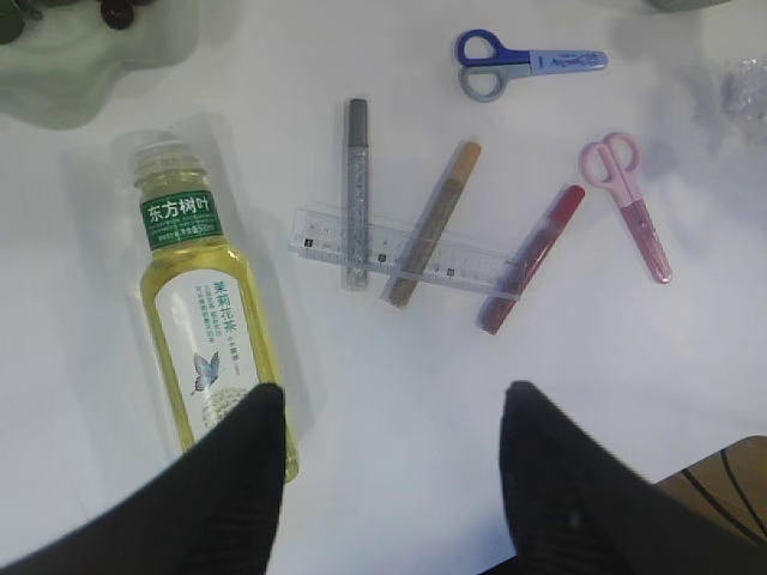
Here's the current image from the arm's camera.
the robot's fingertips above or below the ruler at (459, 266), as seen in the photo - below
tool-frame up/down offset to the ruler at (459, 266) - down 76 mm
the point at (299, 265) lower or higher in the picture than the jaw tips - higher
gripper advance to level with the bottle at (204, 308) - 190 mm
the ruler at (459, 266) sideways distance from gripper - right 49 mm
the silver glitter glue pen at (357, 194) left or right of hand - left
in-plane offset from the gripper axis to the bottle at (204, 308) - left 101 mm / down 63 mm
